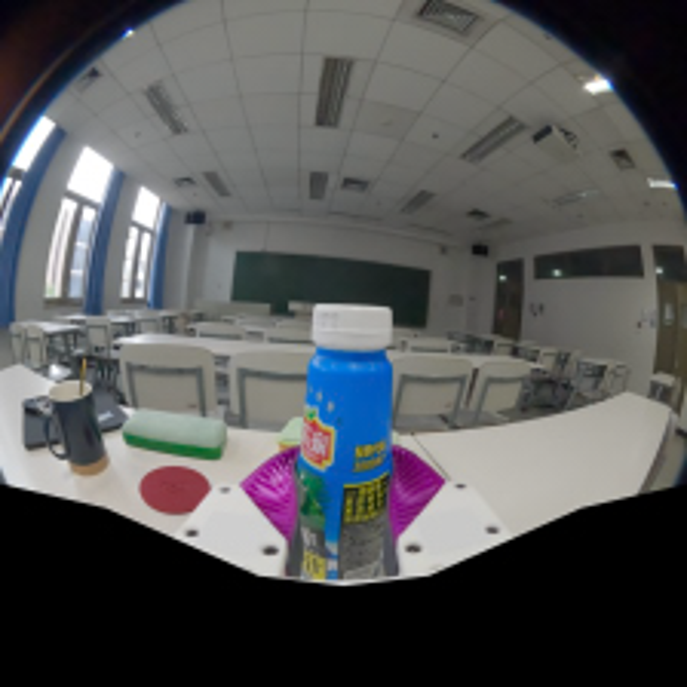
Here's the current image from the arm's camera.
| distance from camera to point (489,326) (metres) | 6.33 |
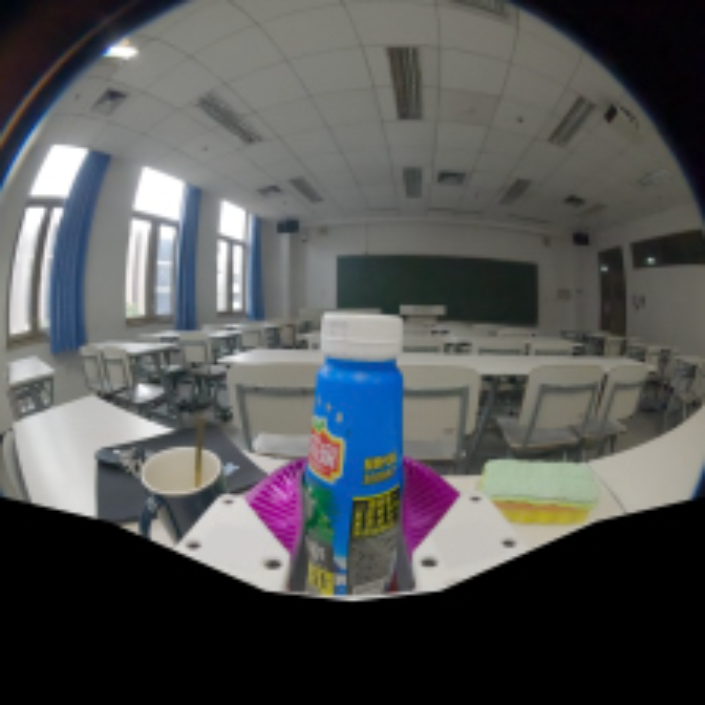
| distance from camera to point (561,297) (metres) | 5.10 |
